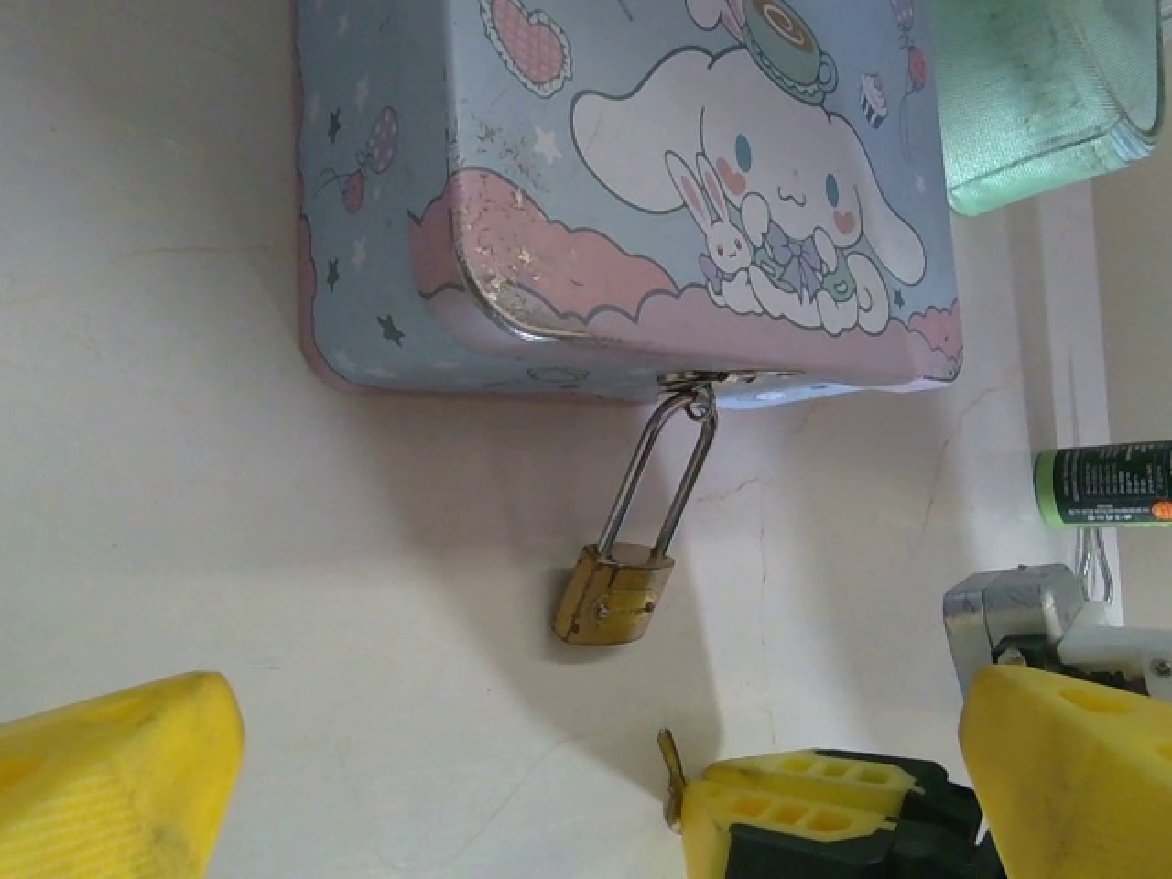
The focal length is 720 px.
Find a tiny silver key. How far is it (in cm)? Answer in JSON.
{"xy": [674, 773], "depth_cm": 22.1}
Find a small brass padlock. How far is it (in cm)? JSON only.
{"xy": [614, 597], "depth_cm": 19.0}
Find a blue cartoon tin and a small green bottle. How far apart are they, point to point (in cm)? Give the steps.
Blue cartoon tin: pixel (623, 165), depth ~ 12.9 cm
Small green bottle: pixel (1108, 482), depth ~ 41.7 cm
Offset in the image plane ~ 30.8 cm
Depth offset = 41.7 - 12.9 = 28.8 cm
Straight-line distance = sqrt(offset in the image plane**2 + depth offset**2) = sqrt(30.8**2 + 28.8**2) = 42.2 cm
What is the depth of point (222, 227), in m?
0.15
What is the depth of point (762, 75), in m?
0.16
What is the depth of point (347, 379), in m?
0.16
